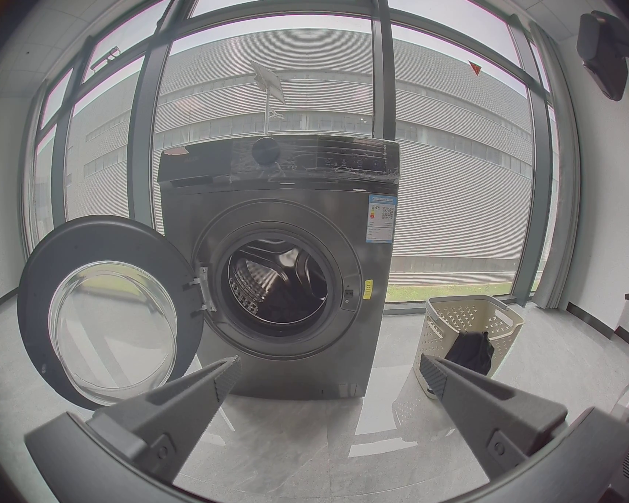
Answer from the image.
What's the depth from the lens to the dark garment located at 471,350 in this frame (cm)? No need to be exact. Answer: 41 cm
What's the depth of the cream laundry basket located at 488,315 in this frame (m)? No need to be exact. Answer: 0.63 m
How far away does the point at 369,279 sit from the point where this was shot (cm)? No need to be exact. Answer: 46 cm
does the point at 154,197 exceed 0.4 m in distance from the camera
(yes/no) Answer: yes
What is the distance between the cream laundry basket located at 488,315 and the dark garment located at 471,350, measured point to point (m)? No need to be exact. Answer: 0.39 m
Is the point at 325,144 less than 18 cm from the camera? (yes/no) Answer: no
